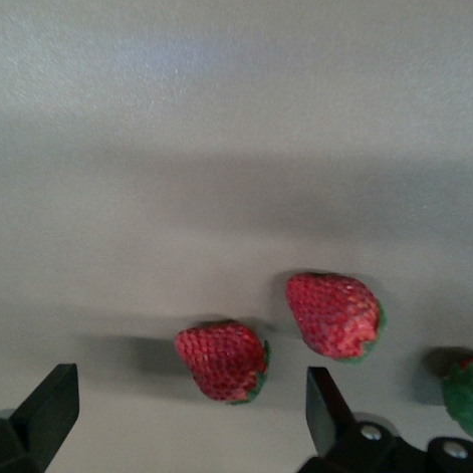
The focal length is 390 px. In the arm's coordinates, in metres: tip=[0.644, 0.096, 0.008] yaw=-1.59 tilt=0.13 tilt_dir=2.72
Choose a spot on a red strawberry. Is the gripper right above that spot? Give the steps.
Red strawberry: pixel (224, 355)
Going straight down, the gripper lands at: (195, 375)
Offset right in the image ≈ 0.013 m
Offset up in the image ≈ 0.016 m
Image right, in the arm's axes = (cos(yaw), sin(yaw)) = (cos(-1.59), sin(-1.59)) = (-0.019, -1.000)
Image up, in the arm's axes = (-sin(yaw), cos(yaw)) = (1.000, -0.019)
Move = offset right × image right + offset up × image up = 0.013 × (-0.019, -1.000) + 0.016 × (1.000, -0.019) = (0.016, -0.013) m
Target = tip + move = (0.644, 0.096) + (0.016, -0.013) = (0.660, 0.083) m
Distance to move = √(0.016² + (-0.013)²) = 0.021 m
Lined up (within 0.02 m)? 0.021 ≥ 0.02, so no
